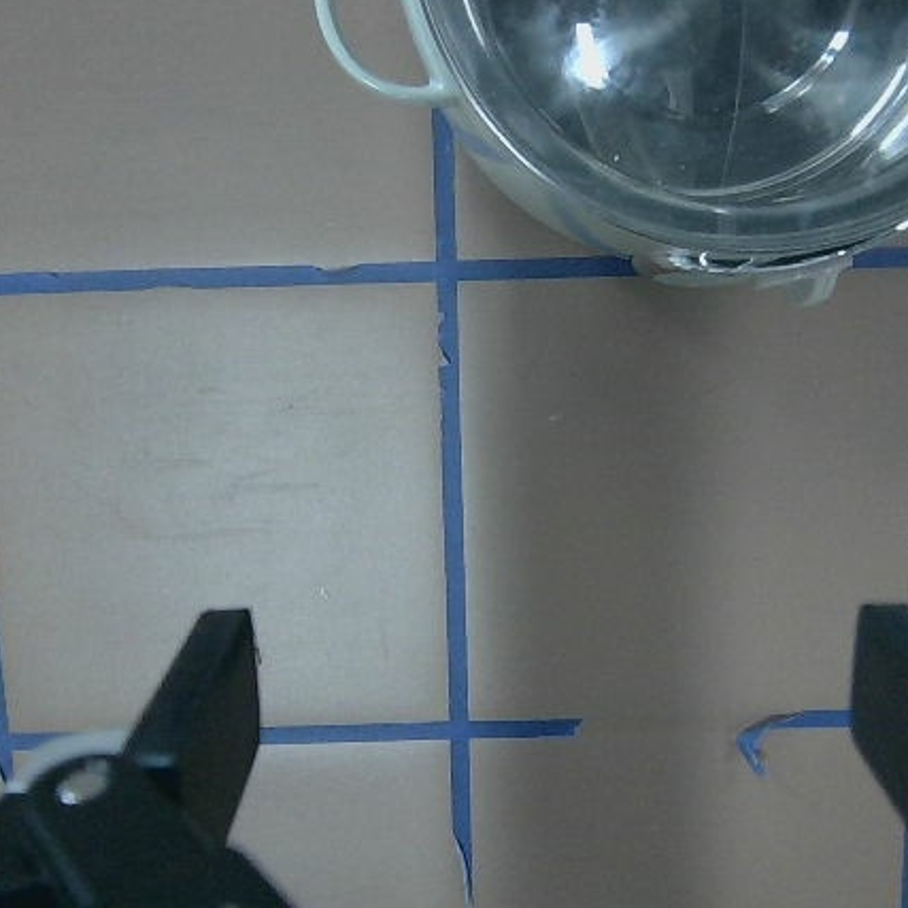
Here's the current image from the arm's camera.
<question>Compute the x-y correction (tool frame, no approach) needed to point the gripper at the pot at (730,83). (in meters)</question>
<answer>0.090 m right and 0.114 m up, then it's aligned.</answer>
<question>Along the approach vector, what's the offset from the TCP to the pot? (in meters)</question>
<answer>Around 0.306 m to go.</answer>
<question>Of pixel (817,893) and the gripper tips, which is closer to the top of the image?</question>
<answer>The gripper tips are closer to the top edge than pixel (817,893).</answer>
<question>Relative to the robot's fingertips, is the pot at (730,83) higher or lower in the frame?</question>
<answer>The pot at (730,83) is higher in the frame.</answer>
